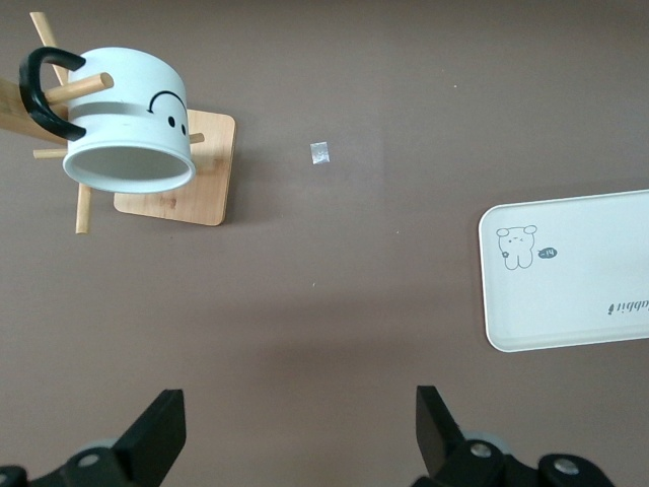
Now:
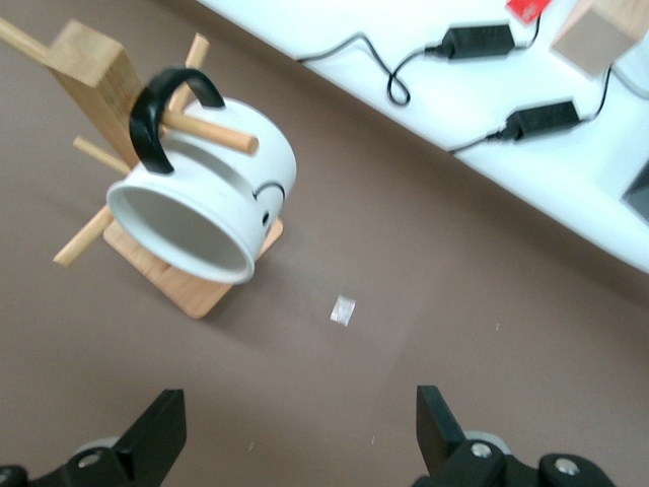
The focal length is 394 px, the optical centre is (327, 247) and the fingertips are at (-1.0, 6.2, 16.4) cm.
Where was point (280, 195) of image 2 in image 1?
[172, 98]
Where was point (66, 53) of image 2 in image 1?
out of view
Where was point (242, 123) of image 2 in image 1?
[103, 65]
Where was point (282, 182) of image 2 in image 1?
[165, 87]
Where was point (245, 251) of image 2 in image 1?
[173, 152]
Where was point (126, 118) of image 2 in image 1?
[28, 115]
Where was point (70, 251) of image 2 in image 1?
[81, 222]
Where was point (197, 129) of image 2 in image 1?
[70, 93]
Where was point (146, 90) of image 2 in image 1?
[22, 87]
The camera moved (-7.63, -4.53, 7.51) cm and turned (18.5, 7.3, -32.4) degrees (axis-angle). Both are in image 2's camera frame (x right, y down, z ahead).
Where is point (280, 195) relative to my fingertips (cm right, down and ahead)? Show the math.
Match in image 1: (172, 98)
Lens distortion: small
Corrected for the turn = (172, 98) rotated by (-18.5, -7.3, 32.4) degrees = (198, 154)
Shift in x = 198 - 280 = -82 px
Pixels from centre = 198 - 327 = -129 px
Depth = (focal length × move right - pixels from centre × move ahead) / shift = (394 × (-7.63) - (-129) × 7.51) / (-82) = (-3006.22 - (-968.79)) / (-82) = -2037.43 / (-82) = 24.8 cm
Right of the camera = (x - centre x) × depth / focal length = (280 - 327) × 24.8 / 394 = -3.0 cm
Down from the camera = (y - centre y) × depth / focal length = (195 - 247) × 24.8 / 394 = -3.3 cm
Offset = (right, down, depth) - fingertips = (-3.0, -3.3, 24.8) - (-1.0, 6.2, 16.4) = (-2.0, -9.5, 8.4) cm
Is that point where the fingertips would close? no
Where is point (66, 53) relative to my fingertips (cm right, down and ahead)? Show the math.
Match in image 1: out of view, so can't triangulate
Estimated depth ≈ 17.2 cm
Right of the camera ≈ -11.5 cm
Down from the camera ≈ -8.6 cm
Offset = (right, down, depth) - fingertips = (-11.5, -8.6, 17.2) - (-1.0, 6.2, 16.4) = (-10.5, -14.8, 0.8) cm
Is that point where the fingertips would close? no
